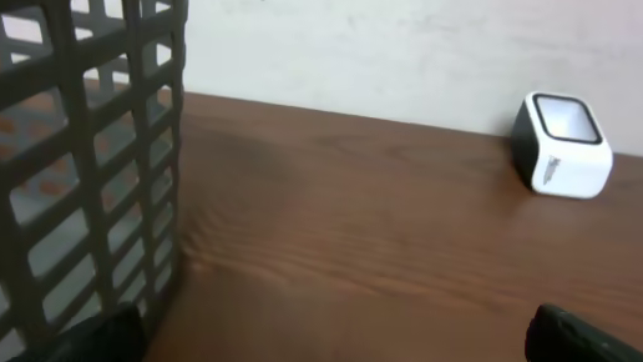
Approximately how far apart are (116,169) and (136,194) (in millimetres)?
25

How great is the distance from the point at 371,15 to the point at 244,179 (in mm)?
277

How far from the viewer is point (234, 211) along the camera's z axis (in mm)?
386

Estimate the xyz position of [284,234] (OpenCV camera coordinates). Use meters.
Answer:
(-0.033, 0.048, 0.366)

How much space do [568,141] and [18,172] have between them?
49.2 cm

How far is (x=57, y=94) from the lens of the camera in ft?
0.679

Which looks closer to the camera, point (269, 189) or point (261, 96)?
point (269, 189)

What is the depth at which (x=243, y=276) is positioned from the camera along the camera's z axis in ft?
1.049

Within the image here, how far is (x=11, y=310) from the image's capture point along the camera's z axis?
12.9cm

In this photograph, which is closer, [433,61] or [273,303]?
[273,303]

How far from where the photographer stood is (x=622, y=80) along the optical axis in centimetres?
52.8

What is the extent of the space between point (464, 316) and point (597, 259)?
0.175 metres

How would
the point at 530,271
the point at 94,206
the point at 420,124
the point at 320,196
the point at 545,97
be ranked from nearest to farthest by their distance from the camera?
the point at 94,206 < the point at 530,271 < the point at 320,196 < the point at 545,97 < the point at 420,124

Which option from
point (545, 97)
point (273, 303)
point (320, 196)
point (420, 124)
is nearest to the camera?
point (273, 303)

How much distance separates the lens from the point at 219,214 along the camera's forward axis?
0.380 metres

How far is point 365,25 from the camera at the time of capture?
53.5cm

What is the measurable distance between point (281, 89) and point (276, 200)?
242mm

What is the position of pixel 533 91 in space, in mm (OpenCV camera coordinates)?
(294, -123, 550)

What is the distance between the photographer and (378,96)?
581 millimetres

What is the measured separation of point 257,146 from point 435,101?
0.264 m

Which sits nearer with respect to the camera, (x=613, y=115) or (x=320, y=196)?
(x=320, y=196)

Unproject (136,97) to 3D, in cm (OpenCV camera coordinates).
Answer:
(-7.8, -3.5, 17.2)

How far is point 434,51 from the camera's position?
54.1 cm
